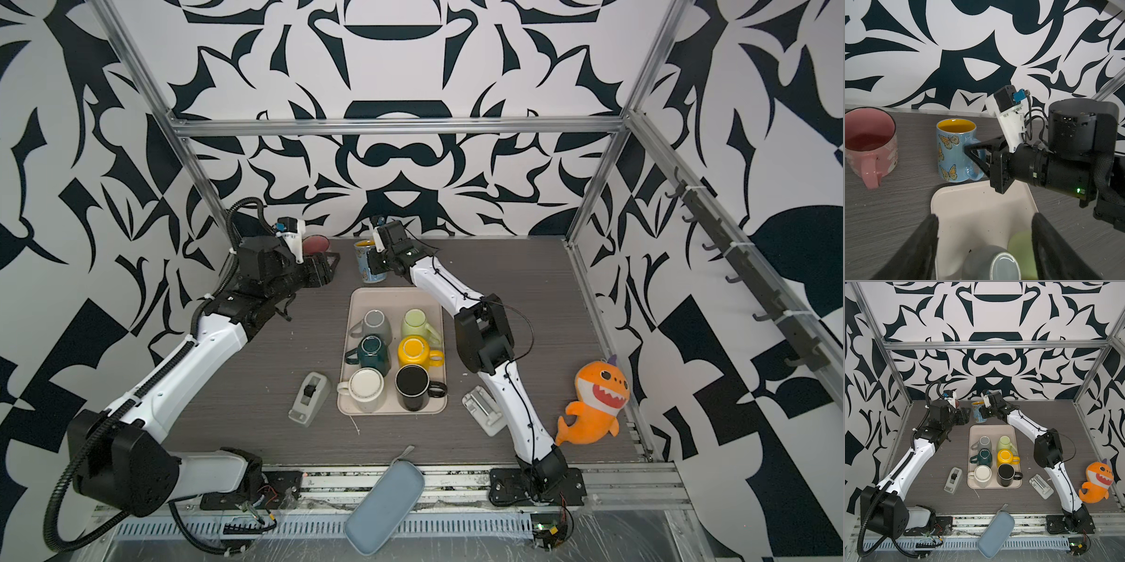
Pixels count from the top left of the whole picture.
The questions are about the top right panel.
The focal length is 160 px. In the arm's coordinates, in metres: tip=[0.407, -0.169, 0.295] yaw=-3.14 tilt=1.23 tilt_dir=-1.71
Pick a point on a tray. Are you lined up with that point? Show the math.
Tray: pixel (971, 206)
Where the gripper would land if lowered vertically: (927, 264)
Gap right in the picture ≈ 0.077 m
Gap up in the picture ≈ 0.103 m
Picture right, in the arm's axes = (cos(yaw), sin(yaw)) = (cos(-3.14), sin(-3.14)) = (-1.000, -0.002)
Picture up, in the arm's axes = (-sin(yaw), cos(yaw)) = (0.002, -1.000)
Move = gap right × picture right + gap up × picture up = 0.077 × (-1.000, -0.002) + 0.103 × (0.002, -1.000) = (-0.077, -0.103) m
Target = tip + move = (0.407, -0.169) + (-0.077, -0.103) = (0.330, -0.272) m
Length of the move = √((-0.077)² + (-0.103)²) = 0.129 m
Lined up (within 0.02 m)? 0.129 ≥ 0.02, so no
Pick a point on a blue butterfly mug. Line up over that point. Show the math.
Blue butterfly mug: pixel (949, 150)
Where the gripper would land if lowered vertically: (927, 264)
Gap right in the picture ≈ -0.008 m (as if seen from straight overhead; perspective puts the point's pixel right of the landing spot)
Gap up in the picture ≈ 0.150 m
Picture right, in the arm's axes = (cos(yaw), sin(yaw)) = (cos(-3.14), sin(-3.14)) = (-1.000, -0.002)
Picture up, in the arm's axes = (-sin(yaw), cos(yaw)) = (0.002, -1.000)
Move = gap right × picture right + gap up × picture up = -0.008 × (-1.000, -0.002) + 0.150 × (0.002, -1.000) = (0.008, -0.150) m
Target = tip + move = (0.407, -0.169) + (0.008, -0.150) = (0.415, -0.319) m
Length of the move = √(0.008² + (-0.150)²) = 0.150 m
Lined up before the move (within 0.02 m)? 0.150 ≥ 0.02, so no
